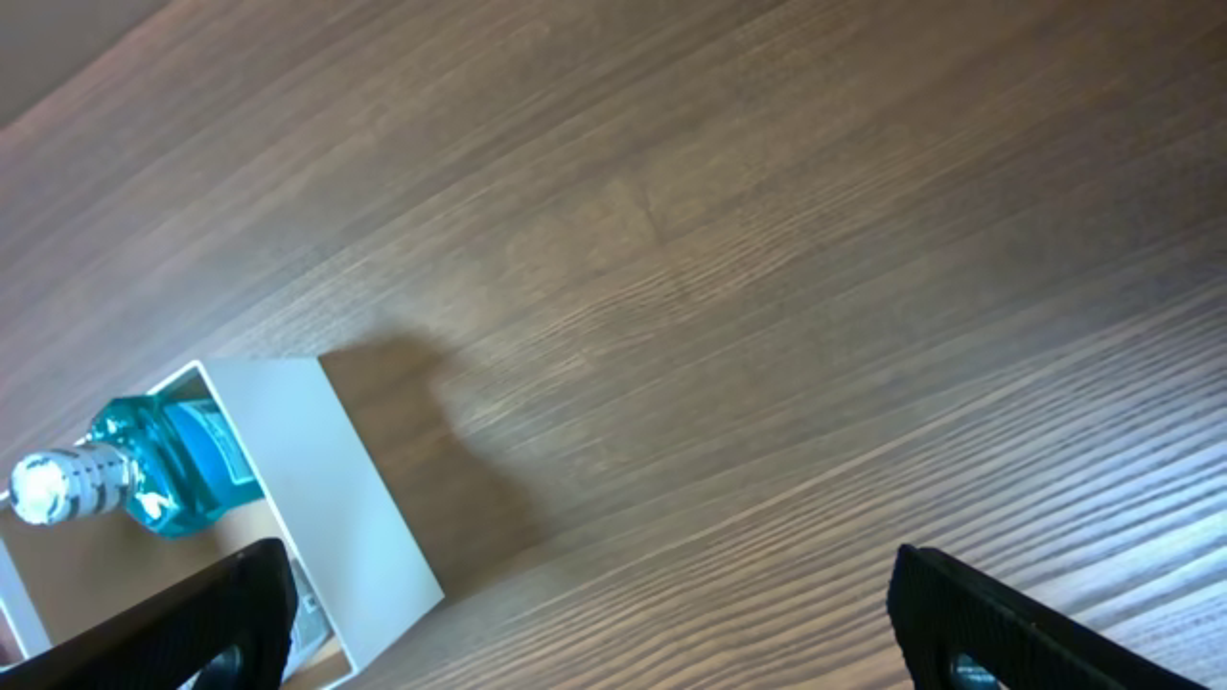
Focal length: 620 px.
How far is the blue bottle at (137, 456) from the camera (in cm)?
31.3
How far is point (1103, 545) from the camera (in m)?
0.342
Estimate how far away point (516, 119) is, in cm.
40.4
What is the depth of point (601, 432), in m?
0.392
